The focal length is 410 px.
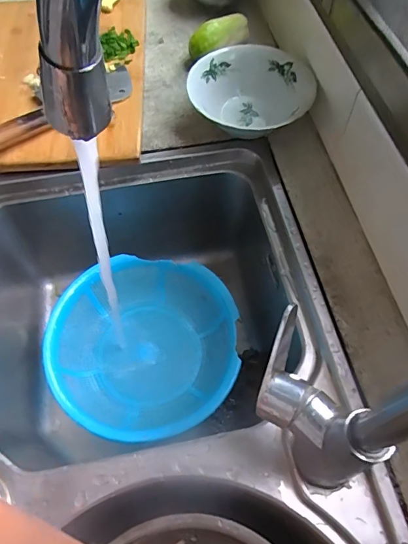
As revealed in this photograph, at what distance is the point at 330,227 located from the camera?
497 mm

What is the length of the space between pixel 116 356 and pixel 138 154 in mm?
306

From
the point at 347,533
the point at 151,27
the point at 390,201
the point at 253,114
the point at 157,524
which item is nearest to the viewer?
the point at 347,533

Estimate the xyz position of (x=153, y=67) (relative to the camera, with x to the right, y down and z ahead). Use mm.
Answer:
(-82, -331, 659)

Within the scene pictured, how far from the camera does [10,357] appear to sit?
61.6 cm

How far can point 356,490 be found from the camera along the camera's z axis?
36.8 centimetres

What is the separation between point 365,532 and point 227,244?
1.479 feet

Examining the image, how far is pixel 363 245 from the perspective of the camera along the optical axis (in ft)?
1.59

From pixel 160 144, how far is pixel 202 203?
0.11 metres

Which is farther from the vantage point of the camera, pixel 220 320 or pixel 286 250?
pixel 220 320

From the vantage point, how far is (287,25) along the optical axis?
25.89 inches

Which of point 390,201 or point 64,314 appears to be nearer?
point 390,201

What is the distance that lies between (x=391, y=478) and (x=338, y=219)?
0.941 feet

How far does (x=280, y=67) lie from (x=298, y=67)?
0.03m

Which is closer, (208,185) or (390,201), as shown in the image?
(390,201)

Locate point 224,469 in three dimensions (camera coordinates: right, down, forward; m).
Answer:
(0.020, 0.188, 0.388)

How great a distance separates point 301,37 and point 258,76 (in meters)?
0.13

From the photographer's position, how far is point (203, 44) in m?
0.61

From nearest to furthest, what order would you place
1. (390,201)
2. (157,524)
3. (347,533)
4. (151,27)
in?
(347,533) → (157,524) → (390,201) → (151,27)

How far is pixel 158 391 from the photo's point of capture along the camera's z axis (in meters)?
0.61

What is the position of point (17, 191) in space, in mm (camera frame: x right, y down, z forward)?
(-254, -109, 555)

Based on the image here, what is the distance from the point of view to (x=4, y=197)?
1.815 feet

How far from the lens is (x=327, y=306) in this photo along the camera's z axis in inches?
17.60
